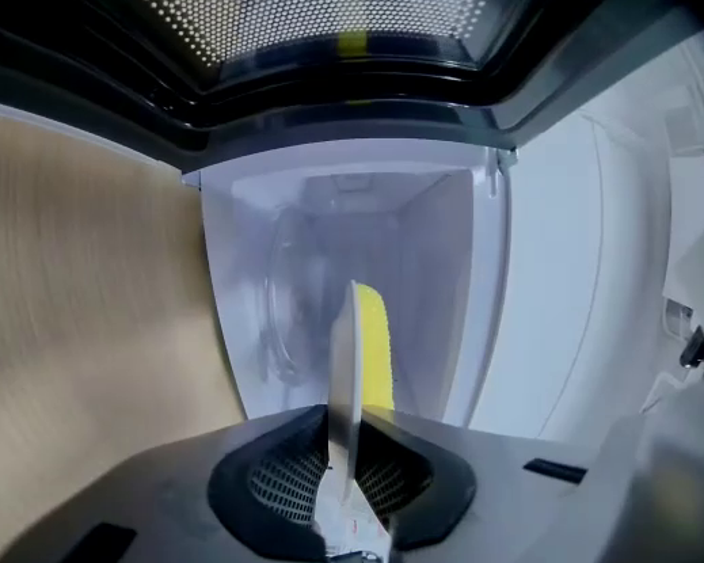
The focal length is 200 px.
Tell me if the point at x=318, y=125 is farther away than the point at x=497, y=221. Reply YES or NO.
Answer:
NO
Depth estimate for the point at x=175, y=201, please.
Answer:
approximately 4.4 inches
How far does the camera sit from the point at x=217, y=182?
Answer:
approximately 4.9 inches
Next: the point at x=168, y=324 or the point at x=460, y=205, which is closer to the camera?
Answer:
the point at x=168, y=324
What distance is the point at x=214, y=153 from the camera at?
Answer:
approximately 4.2 inches
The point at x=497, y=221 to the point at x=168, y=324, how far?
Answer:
approximately 9.3 inches
